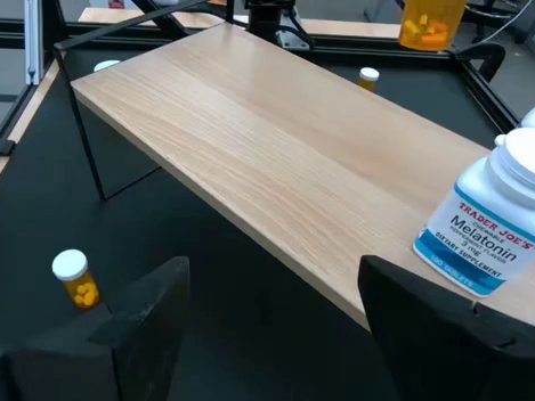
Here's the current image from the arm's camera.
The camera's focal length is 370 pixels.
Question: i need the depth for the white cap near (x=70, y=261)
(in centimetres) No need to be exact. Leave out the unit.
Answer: 30

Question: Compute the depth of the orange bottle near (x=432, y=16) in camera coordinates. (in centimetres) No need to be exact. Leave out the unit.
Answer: 27

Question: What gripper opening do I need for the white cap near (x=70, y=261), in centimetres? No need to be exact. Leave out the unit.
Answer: 3

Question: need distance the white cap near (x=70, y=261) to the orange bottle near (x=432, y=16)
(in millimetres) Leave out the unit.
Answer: 339

